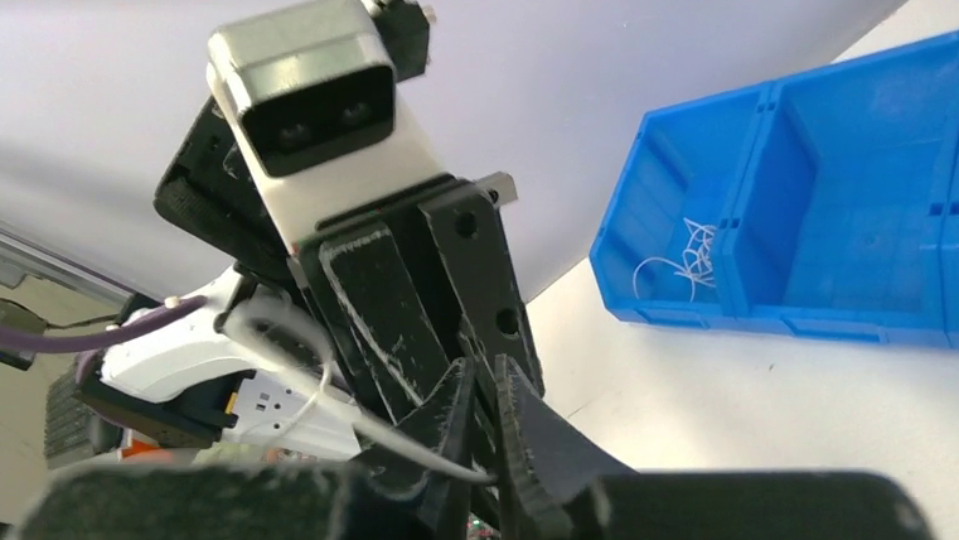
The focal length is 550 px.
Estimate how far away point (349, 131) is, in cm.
16.3
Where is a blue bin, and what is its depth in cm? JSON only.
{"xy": [828, 239], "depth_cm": 53.1}
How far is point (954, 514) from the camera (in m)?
0.38
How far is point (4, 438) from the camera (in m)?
2.04
